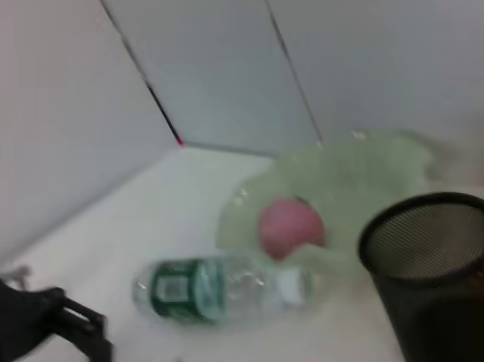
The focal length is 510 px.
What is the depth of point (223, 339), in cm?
46.0
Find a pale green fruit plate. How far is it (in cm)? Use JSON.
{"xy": [353, 177], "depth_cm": 57.0}
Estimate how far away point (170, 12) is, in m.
0.72
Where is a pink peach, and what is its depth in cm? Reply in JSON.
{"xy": [292, 225], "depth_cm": 47.9}
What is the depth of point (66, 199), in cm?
87.8
